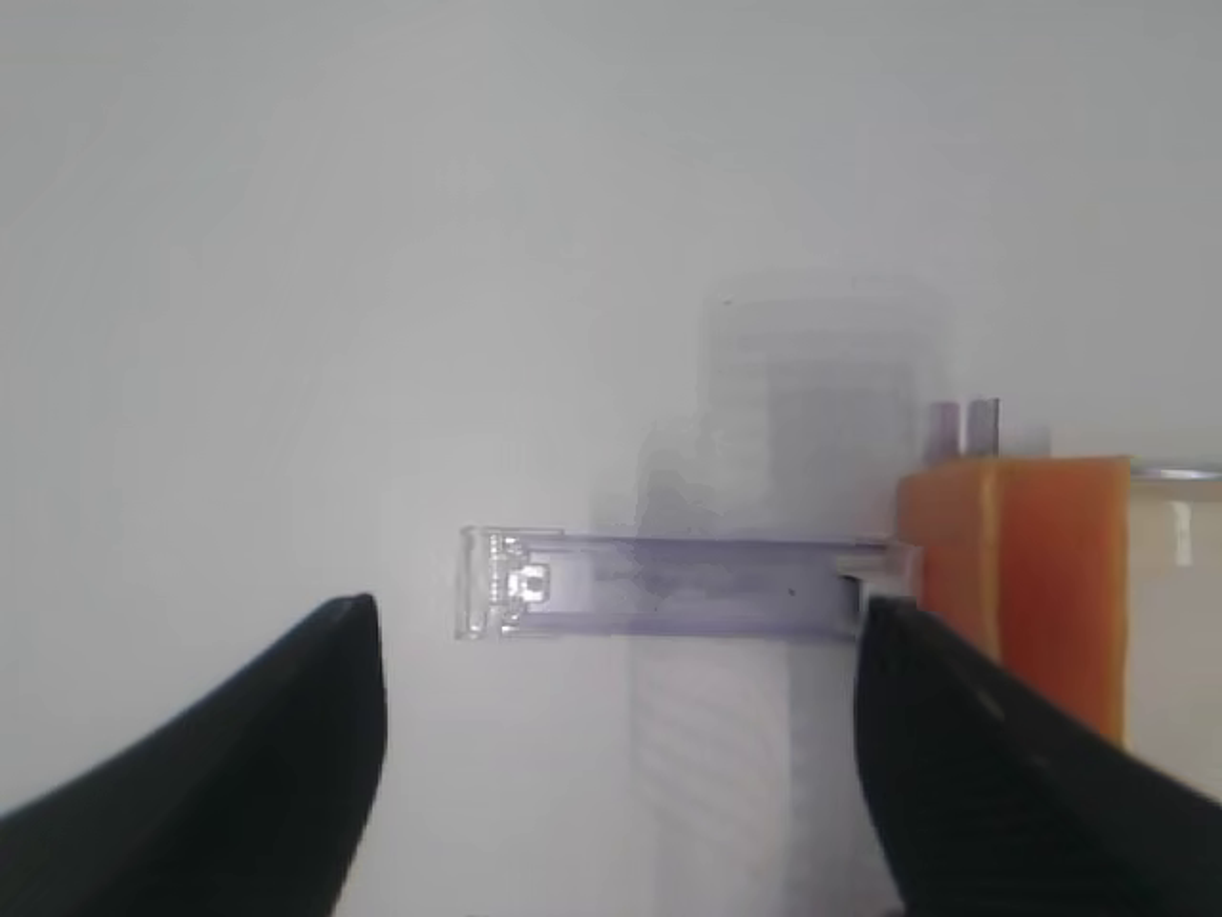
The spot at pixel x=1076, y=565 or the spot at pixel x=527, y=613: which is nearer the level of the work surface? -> the spot at pixel x=527, y=613
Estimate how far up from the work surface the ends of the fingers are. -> about 21.3 cm
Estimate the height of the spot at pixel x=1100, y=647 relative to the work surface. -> about 8.3 cm
